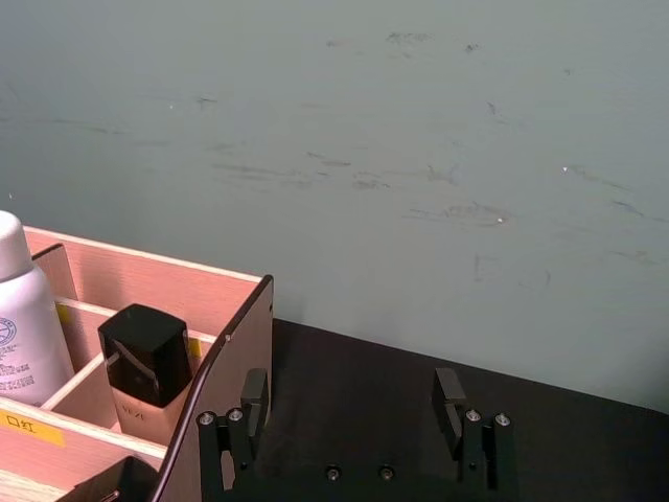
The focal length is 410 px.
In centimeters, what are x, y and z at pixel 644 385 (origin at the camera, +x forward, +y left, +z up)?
(38.9, -29.8, -12.8)

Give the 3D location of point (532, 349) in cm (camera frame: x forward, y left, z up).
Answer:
(40.2, -19.7, -9.7)

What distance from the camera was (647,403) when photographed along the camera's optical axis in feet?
1.314

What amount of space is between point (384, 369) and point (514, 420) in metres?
0.121

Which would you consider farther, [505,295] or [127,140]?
[127,140]

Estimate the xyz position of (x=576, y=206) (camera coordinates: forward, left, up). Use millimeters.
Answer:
(332, -199, 36)

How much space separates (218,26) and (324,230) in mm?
199

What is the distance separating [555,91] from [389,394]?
280mm

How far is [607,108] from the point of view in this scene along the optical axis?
29.6cm

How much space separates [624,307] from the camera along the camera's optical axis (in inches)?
14.18

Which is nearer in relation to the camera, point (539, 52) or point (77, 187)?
point (539, 52)

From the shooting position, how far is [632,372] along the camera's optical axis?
0.386 metres

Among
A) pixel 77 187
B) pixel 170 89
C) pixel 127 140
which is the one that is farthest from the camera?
pixel 77 187

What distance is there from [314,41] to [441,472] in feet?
1.145

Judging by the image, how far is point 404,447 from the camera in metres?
0.324

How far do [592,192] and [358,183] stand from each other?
0.624 ft

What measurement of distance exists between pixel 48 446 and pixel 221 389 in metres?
0.092

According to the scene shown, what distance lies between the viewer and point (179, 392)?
0.740 ft

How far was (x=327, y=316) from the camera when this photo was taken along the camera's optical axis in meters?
0.448

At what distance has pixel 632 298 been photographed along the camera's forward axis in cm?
35.4

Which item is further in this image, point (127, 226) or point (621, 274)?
point (127, 226)

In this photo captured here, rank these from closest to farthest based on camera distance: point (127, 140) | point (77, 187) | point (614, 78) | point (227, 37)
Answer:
point (614, 78) → point (227, 37) → point (127, 140) → point (77, 187)

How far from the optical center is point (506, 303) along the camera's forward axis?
0.387 metres
